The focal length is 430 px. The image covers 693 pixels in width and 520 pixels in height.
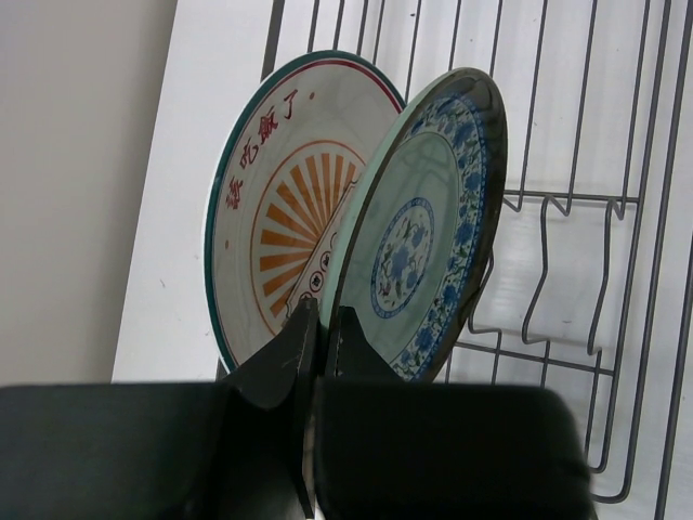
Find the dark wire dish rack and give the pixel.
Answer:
[606,206]

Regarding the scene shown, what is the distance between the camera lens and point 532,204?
305mm

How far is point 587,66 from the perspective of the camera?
0.297m

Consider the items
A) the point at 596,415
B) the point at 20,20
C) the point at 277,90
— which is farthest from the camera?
the point at 20,20

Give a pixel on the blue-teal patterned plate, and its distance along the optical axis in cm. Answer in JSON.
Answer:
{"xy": [427, 217], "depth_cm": 18.4}

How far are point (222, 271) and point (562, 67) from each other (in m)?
0.283

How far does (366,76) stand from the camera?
0.210 m

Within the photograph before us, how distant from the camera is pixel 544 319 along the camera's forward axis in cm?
29.7

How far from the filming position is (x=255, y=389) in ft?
0.245

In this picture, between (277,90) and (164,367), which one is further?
(164,367)

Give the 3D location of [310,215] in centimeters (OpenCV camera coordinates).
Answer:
(-1.8, -2.4, 21.1)

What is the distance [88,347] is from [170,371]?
0.102 m

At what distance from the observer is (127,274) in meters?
0.453

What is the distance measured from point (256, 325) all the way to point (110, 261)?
1.088 ft

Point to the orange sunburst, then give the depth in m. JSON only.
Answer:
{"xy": [271, 217], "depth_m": 0.196}

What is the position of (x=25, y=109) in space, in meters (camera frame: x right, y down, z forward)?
(-0.271, -0.130, 0.355)

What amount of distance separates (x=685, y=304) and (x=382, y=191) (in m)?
0.240

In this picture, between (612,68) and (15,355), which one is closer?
(612,68)

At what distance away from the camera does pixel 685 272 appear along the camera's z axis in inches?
10.60

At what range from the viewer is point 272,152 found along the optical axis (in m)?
0.187
